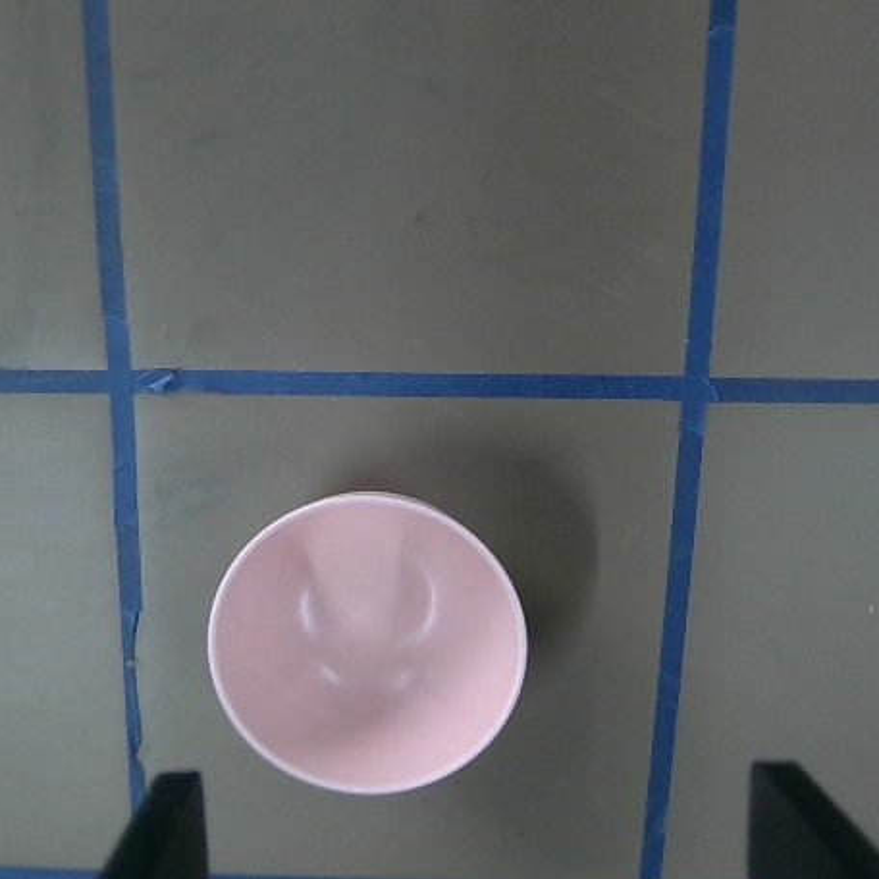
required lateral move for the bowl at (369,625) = left
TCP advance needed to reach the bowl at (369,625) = 22 centimeters
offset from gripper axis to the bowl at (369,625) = 3 centimeters to the left, then 3 centimeters down
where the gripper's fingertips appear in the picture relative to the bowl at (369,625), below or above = below
